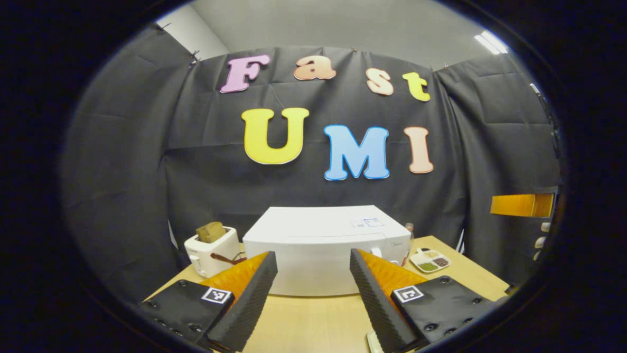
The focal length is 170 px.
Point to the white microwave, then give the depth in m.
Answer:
(313,232), 0.417 m

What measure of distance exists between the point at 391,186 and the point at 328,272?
2.193 ft

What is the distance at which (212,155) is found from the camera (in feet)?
2.47

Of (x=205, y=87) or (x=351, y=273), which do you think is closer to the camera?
(x=351, y=273)

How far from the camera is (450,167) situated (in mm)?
851

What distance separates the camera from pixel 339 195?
850mm

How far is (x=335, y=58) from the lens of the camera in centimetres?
86.9

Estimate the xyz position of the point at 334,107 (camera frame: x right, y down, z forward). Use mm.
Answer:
(114, -437, 859)

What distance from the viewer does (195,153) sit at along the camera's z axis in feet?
2.38

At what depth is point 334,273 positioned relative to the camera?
1.246 ft

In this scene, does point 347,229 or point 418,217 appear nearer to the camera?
point 347,229

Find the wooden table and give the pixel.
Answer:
(308, 322)

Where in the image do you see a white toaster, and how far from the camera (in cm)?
(207, 253), 41.3 cm

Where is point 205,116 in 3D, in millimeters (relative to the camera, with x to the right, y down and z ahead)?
(-610, -384, 753)

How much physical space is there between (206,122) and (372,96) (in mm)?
983

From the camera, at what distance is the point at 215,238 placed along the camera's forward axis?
0.51 meters

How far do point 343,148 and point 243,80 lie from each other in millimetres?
777

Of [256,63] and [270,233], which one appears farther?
[256,63]

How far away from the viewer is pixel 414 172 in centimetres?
85.9
